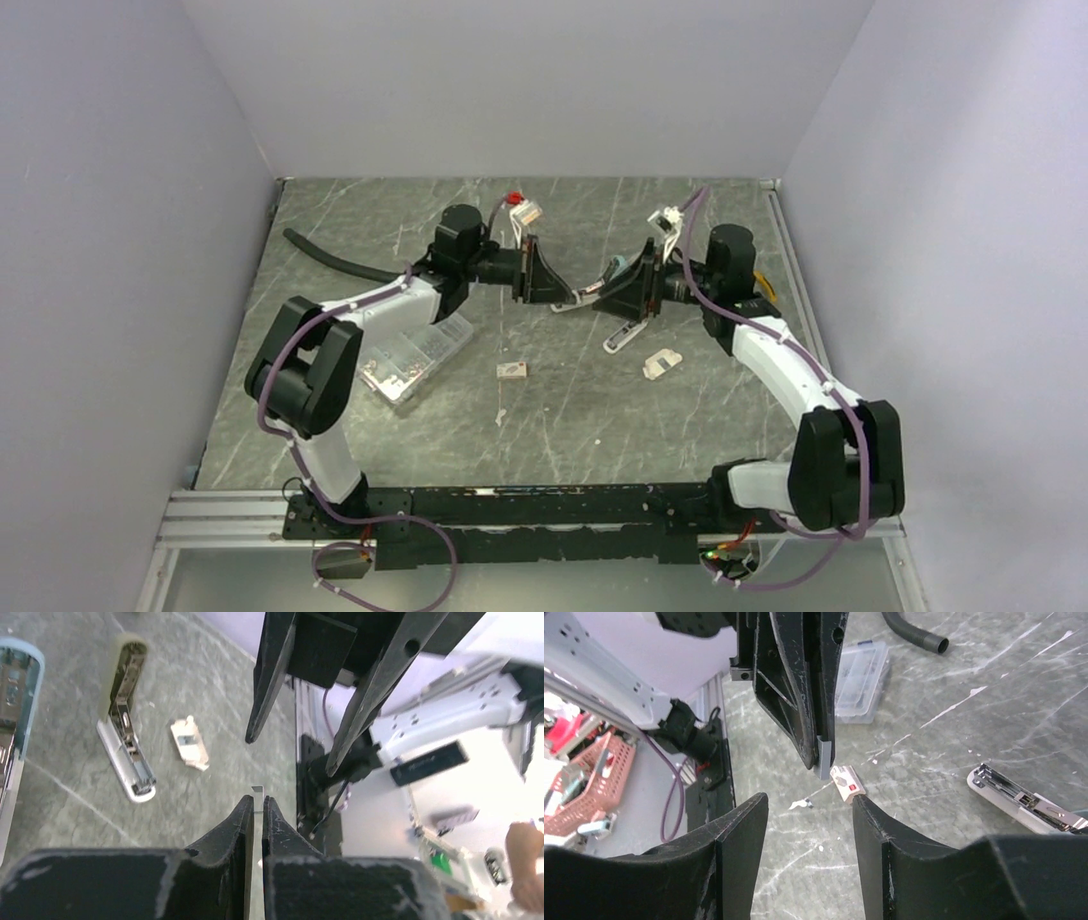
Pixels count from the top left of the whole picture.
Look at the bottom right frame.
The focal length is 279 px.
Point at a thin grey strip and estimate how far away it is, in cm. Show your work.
Pixel: (824, 756)
Endpoints: (824, 779), (824, 741)
Span in the image = 779 - 741 = 38 px
Actual span: about 2.5 cm
Depth = focal length * actual span / span in the image = 279 * 2.5 / 38 = 18.4 cm
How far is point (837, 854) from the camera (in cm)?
36.3
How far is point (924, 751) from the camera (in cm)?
36.8
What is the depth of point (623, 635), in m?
0.655
